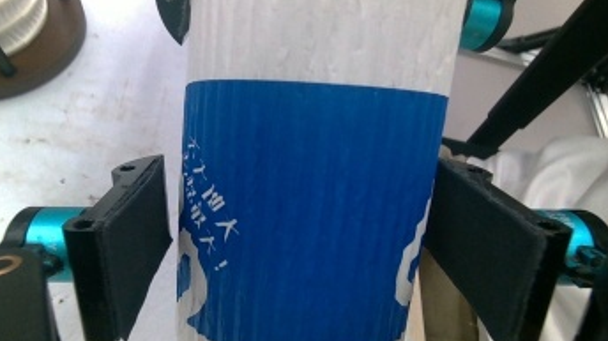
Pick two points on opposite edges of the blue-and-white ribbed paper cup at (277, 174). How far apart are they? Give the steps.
Actual size ≈ 5.0 cm
Edges: (182, 172), (432, 178)
Size in the image = √((432 - 182)² + (178 - 172)²) = 250 px
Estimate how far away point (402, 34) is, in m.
0.06
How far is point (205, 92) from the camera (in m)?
0.07
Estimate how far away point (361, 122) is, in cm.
6.4
